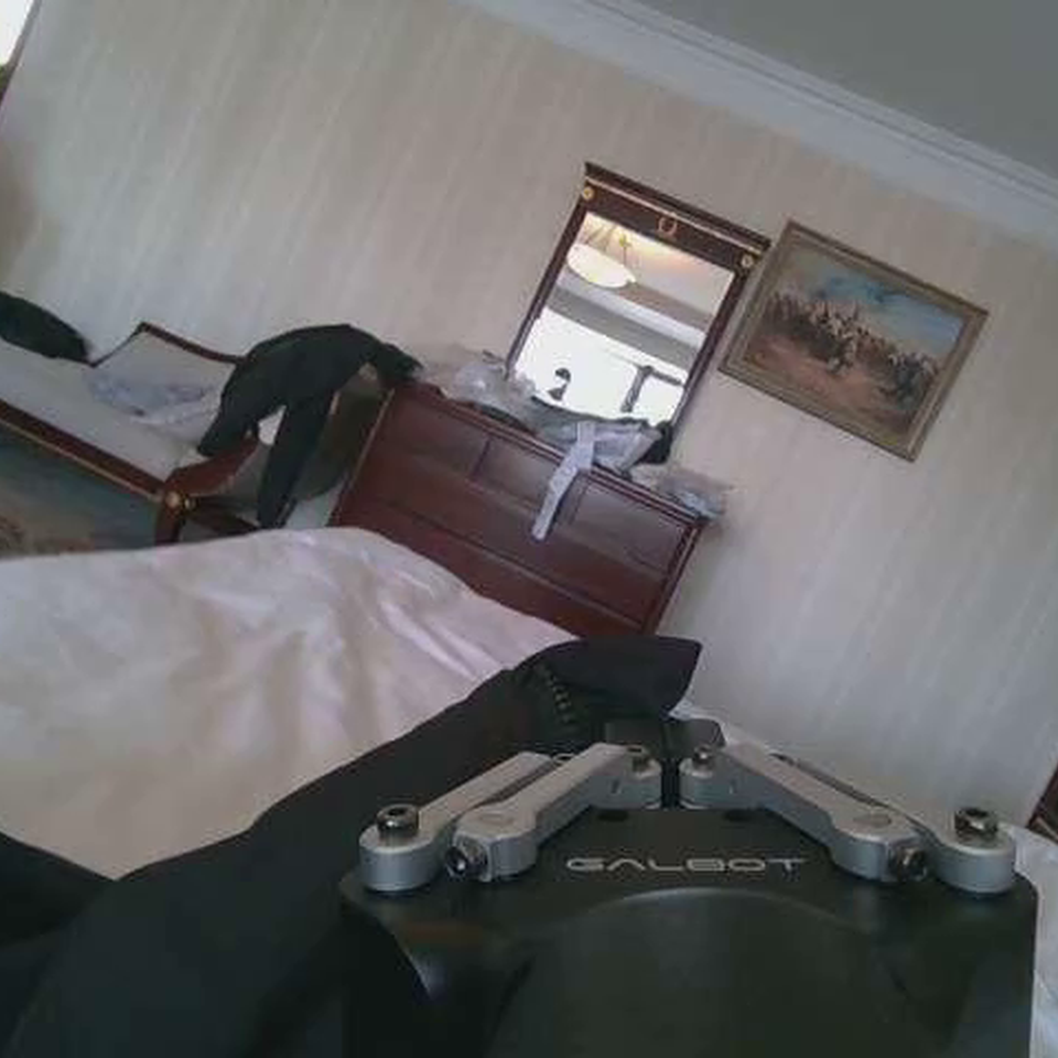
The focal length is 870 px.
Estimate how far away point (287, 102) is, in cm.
341.3
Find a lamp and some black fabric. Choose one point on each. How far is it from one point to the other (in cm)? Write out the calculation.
Lamp: at (596, 258), depth ≈ 326.4 cm
Black fabric: at (18, 320), depth ≈ 327.2 cm
Difference across the image ≈ 222.0 cm
Depth difference = 327.2 - 326.4 = 0.8 cm
Straight-line distance = √(difference across the image² + depth difference²) = √(222.0² + 0.8²) = 222.0 cm
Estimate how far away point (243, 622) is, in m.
0.835
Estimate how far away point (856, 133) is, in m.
3.206
